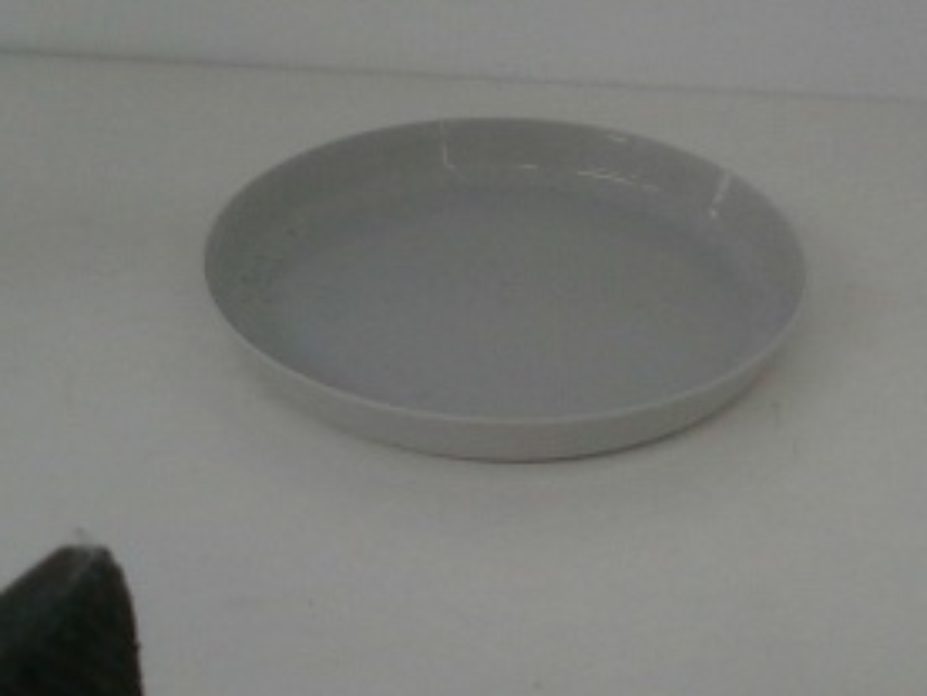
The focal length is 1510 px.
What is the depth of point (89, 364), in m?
0.44
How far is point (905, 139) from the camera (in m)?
0.60
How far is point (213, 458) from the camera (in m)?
0.40
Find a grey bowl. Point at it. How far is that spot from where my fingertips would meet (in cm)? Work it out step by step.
Where the fingertips would meet: at (595, 676), depth ~ 11.9 cm
Grey bowl: at (505, 287), depth ~ 47.7 cm
Ahead = object depth - fingertip depth = 47.7 - 11.9 = 35.8 cm
Right of the fingertips ~ -0.6 cm
Down from the fingertips ~ -2.6 cm
Straight-line distance = sqrt(ahead**2 + right**2 + down**2) = sqrt(35.8**2 + (-0.6)**2 + (-2.6)**2) = 35.9 cm
